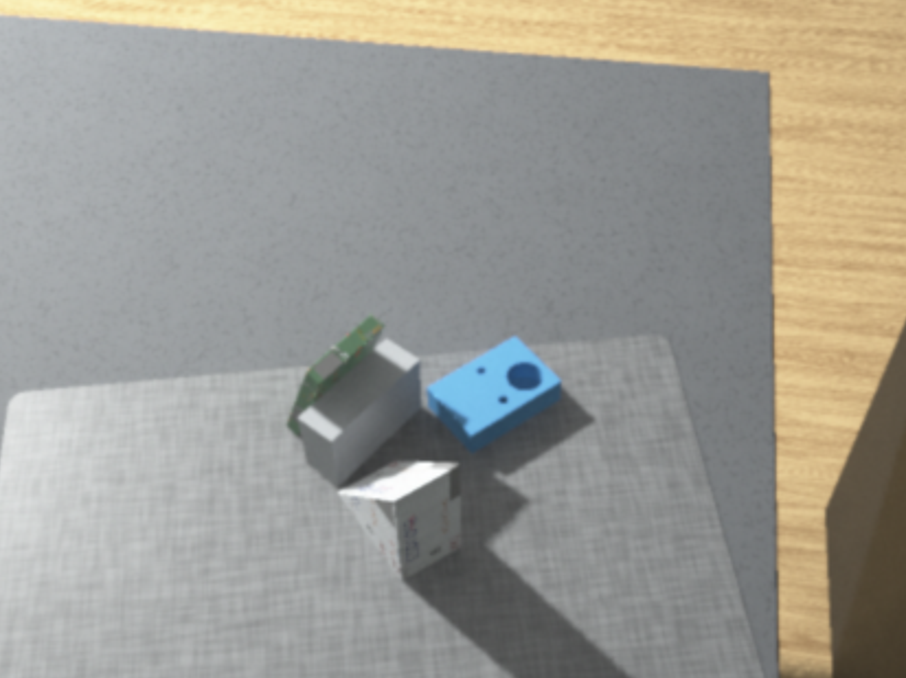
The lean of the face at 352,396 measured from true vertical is 90 degrees.
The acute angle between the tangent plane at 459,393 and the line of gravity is 90 degrees.
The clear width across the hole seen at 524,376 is 1.0 inches.
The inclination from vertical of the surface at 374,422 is 0 degrees.
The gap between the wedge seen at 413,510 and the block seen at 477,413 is 1.8 inches.
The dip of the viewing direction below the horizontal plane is 49 degrees.
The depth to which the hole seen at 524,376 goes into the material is 0.7 inches.
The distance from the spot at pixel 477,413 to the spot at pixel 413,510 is 5.2 inches.
